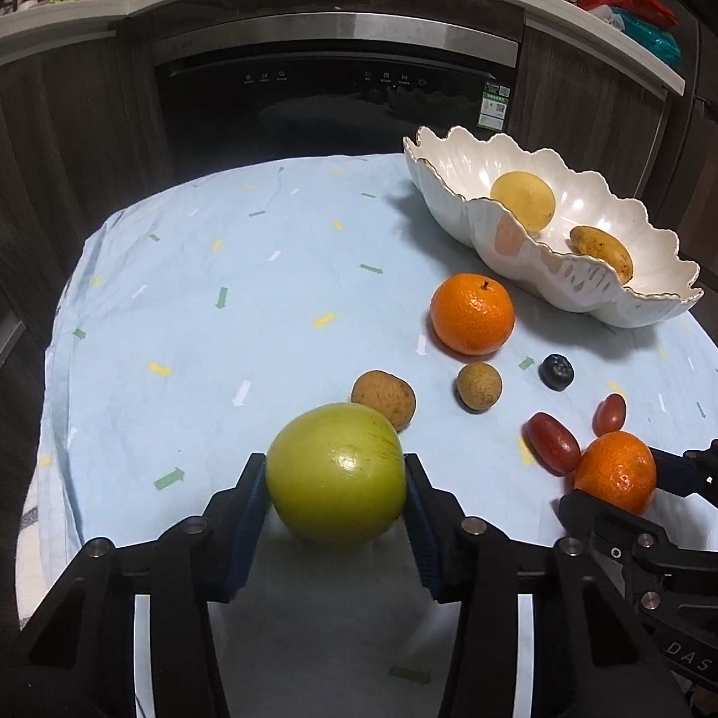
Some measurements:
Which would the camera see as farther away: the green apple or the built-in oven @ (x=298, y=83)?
the built-in oven
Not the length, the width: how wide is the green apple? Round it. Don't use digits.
four centimetres
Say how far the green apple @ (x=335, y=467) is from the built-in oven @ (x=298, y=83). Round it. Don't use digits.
fifty-six centimetres
